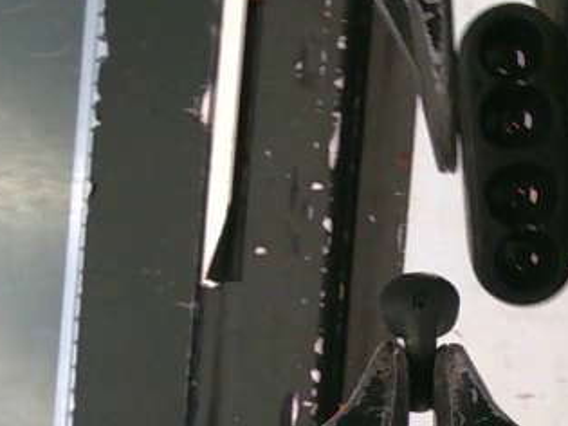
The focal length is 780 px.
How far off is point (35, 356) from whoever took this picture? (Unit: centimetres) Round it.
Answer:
39 centimetres.
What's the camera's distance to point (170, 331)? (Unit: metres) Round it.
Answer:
Close to 0.37 metres.
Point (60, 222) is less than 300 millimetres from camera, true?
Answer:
no
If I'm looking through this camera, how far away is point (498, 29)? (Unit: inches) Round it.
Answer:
Maybe 7 inches.
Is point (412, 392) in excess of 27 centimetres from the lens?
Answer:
no
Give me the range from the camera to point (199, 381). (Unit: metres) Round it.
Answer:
About 0.36 metres.
